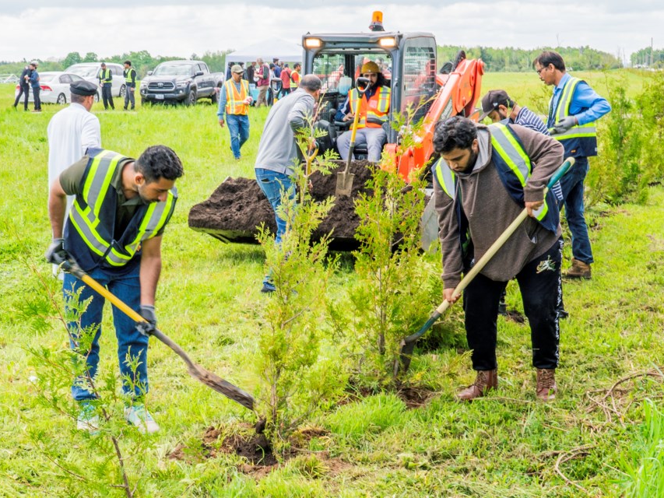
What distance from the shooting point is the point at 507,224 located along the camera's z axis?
4.32 m

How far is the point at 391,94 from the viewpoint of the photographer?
830 centimetres

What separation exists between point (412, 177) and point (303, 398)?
164cm

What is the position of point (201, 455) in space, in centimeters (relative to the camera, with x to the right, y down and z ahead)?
(-69, 110, 391)

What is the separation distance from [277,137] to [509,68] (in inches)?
1824

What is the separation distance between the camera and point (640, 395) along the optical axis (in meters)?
4.43

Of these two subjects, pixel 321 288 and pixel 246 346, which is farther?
pixel 246 346

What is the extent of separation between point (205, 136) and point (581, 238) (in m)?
10.8

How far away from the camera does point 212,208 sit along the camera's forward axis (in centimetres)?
779

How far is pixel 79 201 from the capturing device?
3.97m

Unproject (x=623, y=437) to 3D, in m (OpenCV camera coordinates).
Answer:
(1.61, 1.04, 4.04)

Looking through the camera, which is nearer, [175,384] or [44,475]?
[44,475]

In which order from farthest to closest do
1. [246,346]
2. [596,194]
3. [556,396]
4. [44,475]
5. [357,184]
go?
[596,194]
[357,184]
[246,346]
[556,396]
[44,475]

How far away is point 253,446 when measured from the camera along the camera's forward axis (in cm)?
412

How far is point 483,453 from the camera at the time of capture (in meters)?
4.06

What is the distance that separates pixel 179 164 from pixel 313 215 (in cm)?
77

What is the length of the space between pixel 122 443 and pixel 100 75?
69.2 ft

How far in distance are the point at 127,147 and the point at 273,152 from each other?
8850 mm

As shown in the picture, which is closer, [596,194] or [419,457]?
[419,457]

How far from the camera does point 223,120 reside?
44.1ft

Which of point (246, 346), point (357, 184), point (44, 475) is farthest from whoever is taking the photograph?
point (357, 184)

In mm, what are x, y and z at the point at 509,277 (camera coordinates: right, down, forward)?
(1045, 167, 4309)

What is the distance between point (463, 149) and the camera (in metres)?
4.07
